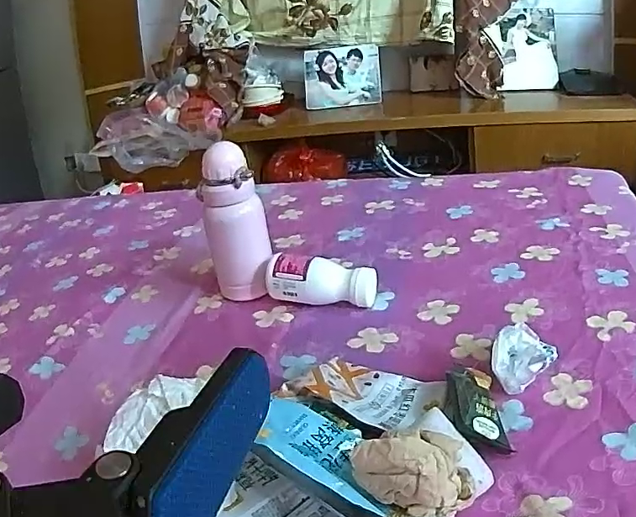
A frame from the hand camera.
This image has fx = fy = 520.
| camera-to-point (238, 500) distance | 11 inches |
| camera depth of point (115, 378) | 19 inches |
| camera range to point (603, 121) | 51 inches |
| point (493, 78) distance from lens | 60 inches |
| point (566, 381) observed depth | 15 inches |
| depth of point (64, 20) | 74 inches |
